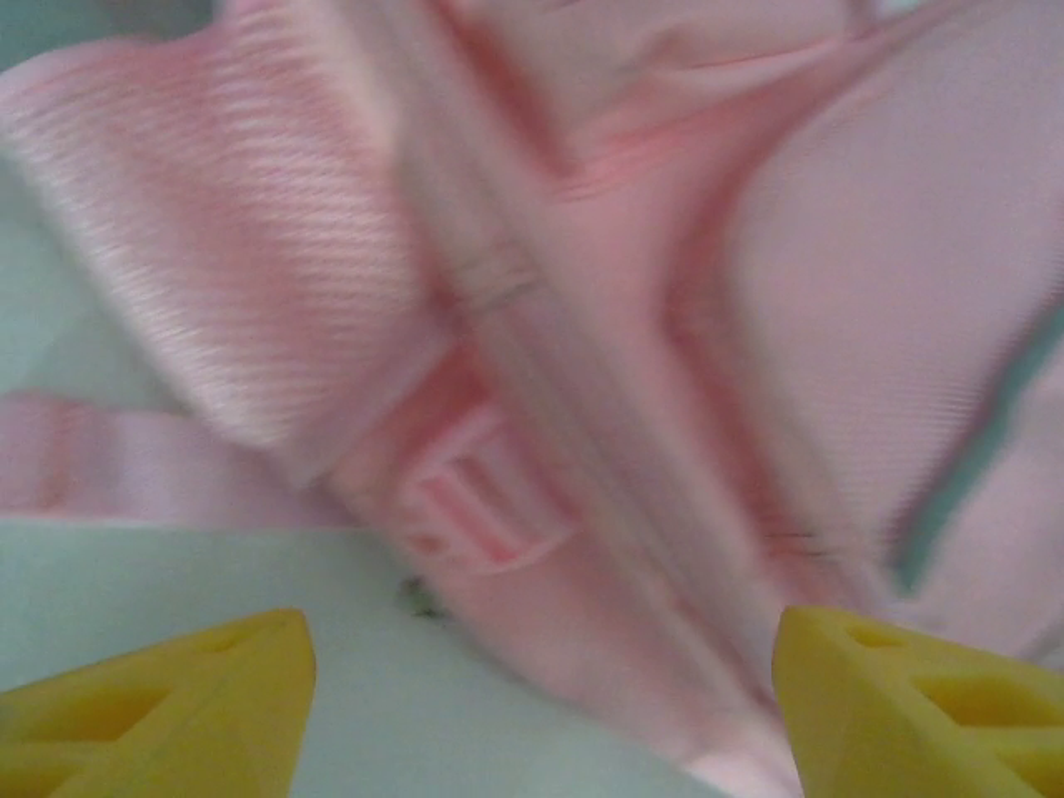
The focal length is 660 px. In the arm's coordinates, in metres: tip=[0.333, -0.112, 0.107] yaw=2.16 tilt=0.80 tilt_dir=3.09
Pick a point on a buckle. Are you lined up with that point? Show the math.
Buckle: at (482, 499)
Going straight down, the gripper lands at: (364, 584)
Gap right in the image ≈ 0.009 m
Gap up in the image ≈ 0.021 m
Image right, in the arm's axes = (cos(yaw), sin(yaw)) = (cos(2.16), sin(2.16)) = (-0.556, 0.831)
Image up, in the arm's axes = (-sin(yaw), cos(yaw)) = (-0.831, -0.556)
Move = gap right × image right + gap up × image up = 0.009 × (-0.556, 0.831) + 0.021 × (-0.831, -0.556) = (-0.022, -0.004) m
New position = tip + move = (0.333, -0.112) + (-0.022, -0.004) = (0.311, -0.116) m
Length of the move = √((-0.022)² + (-0.004)²) = 0.022 m
Lined up (within 0.02 m)? 0.022 ≥ 0.02, so no
